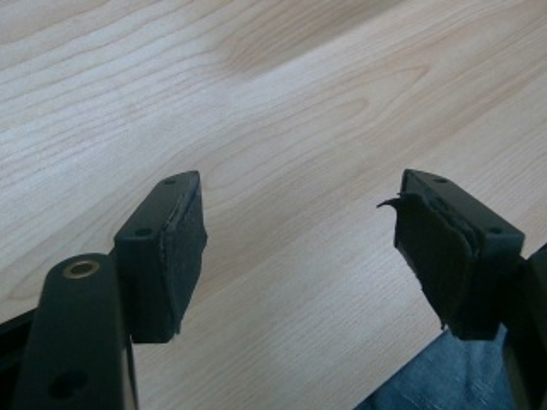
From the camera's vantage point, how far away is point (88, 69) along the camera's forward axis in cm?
18.6

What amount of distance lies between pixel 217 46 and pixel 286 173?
0.259 feet

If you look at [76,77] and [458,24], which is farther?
[458,24]

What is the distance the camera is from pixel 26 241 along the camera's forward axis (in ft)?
0.54

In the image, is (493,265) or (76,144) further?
(76,144)

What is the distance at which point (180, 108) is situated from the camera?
0.624ft

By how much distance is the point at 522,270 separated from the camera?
0.07 meters

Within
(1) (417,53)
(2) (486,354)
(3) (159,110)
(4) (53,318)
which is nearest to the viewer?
(4) (53,318)

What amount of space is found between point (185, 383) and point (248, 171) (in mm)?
104

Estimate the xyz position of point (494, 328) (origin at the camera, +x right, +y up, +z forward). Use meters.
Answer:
(0.048, -0.027, 0.079)

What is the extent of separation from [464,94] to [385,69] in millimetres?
52

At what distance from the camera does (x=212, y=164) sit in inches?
7.38

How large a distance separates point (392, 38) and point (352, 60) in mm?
32

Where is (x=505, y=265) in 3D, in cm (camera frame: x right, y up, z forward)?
(4.7, -1.2, 7.4)

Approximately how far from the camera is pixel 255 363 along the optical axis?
172 mm

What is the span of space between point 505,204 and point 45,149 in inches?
9.76

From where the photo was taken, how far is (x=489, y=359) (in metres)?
0.27

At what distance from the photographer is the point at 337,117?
206mm

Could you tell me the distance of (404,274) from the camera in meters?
0.20

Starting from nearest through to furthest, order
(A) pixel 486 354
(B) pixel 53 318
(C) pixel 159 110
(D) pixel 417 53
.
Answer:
(B) pixel 53 318, (C) pixel 159 110, (D) pixel 417 53, (A) pixel 486 354

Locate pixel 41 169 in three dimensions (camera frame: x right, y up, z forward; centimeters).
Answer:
(-10.8, 1.6, 17.2)

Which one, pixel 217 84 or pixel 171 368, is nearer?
pixel 171 368

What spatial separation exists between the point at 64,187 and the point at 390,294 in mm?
168
